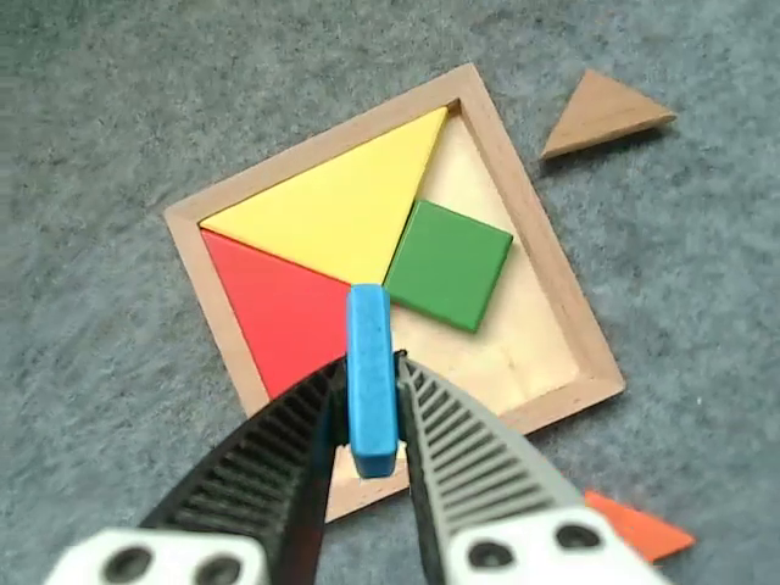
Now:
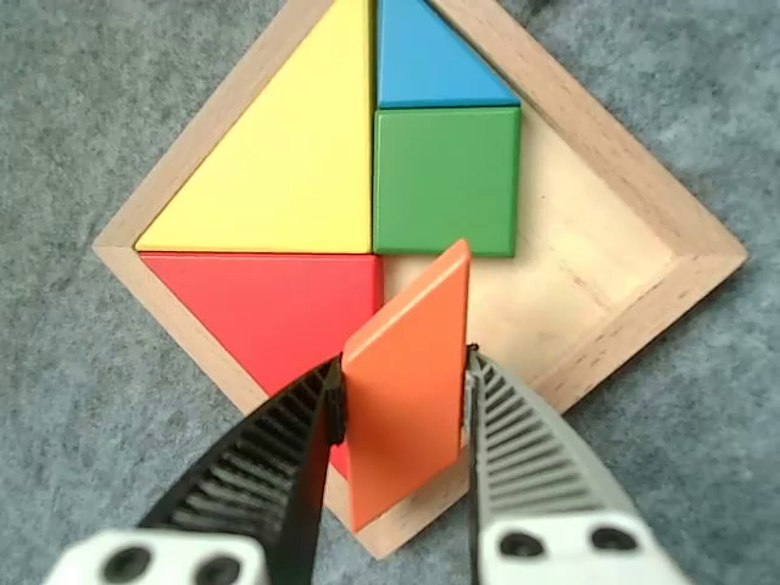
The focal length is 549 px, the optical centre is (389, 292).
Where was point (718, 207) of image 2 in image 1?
[616, 350]
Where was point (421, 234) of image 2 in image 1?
[418, 294]
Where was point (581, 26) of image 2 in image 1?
[568, 198]
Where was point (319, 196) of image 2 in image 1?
[356, 241]
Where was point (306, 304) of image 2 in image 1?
[316, 313]
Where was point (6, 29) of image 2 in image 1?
[161, 28]
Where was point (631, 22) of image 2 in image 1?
[599, 210]
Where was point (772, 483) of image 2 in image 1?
hidden
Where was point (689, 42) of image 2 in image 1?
[628, 236]
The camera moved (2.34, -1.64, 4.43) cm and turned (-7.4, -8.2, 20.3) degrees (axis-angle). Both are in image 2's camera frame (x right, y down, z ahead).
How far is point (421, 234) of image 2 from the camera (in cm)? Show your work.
Same point in image 1: (418, 294)
Lens distortion: small
Without the rotation = (418, 294) rotated by (7.4, 8.2, -20.3) degrees = (483, 199)
Shift in x = 483 - 421 = 62 px
Pixels from centre = 483 - 389 = 94 px
Depth = (focal length * move right - pixels from centre * move ahead) / shift = (549 * 2.34 - 94 * 4.43) / 62 = (1284.66 - 416.42) / 62 = 868.24 / 62 = 14.0 cm
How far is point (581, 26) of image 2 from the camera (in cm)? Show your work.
Same point in image 1: (568, 198)
Lens distortion: small
Without the rotation = (568, 198) rotated by (7.4, 8.2, -20.3) degrees = (605, 39)
Shift in x = 605 - 581 = 24 px
Pixels from centre = 605 - 389 = 216 px
Depth = (focal length * move right - pixels from centre * move ahead) / shift = (549 * 2.34 - 216 * 4.43) / 24 = (1284.66 - 956.88) / 24 = 327.78 / 24 = 13.7 cm
